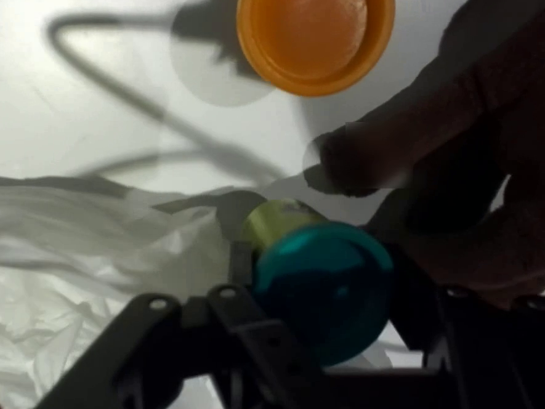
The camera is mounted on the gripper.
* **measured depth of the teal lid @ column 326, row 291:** 154 millimeters
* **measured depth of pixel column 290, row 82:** 156 millimeters
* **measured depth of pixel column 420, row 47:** 215 millimeters
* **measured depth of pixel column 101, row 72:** 195 millimeters
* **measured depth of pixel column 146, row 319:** 108 millimeters
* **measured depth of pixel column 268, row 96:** 212 millimeters
